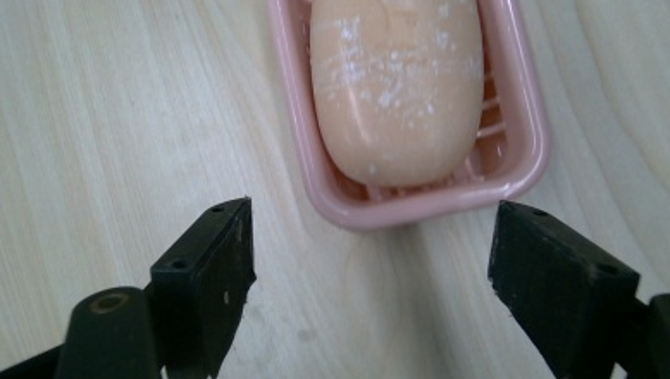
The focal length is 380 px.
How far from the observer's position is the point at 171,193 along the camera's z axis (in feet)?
0.559

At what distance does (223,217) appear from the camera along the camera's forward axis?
83 millimetres

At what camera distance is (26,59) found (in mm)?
183

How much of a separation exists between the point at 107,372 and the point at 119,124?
15.5 cm

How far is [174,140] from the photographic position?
0.172 meters

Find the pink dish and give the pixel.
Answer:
(522, 152)

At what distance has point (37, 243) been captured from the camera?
0.578ft

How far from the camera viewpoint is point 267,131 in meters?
0.167

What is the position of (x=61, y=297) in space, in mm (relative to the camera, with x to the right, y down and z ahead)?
(-128, 50, 173)

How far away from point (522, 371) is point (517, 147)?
0.298ft

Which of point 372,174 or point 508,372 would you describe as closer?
point 372,174

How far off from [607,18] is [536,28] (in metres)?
0.028

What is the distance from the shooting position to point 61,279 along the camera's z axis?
17.4 cm

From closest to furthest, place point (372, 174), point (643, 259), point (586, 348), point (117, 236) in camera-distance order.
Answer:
point (586, 348), point (372, 174), point (643, 259), point (117, 236)

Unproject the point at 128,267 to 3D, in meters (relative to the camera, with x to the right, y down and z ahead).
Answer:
(-0.095, 0.036, 0.170)

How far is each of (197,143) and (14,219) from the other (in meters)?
0.098

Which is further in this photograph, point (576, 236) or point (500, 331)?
point (500, 331)

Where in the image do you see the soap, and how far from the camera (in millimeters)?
[393,83], 118 millimeters

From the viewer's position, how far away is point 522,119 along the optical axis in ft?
0.431
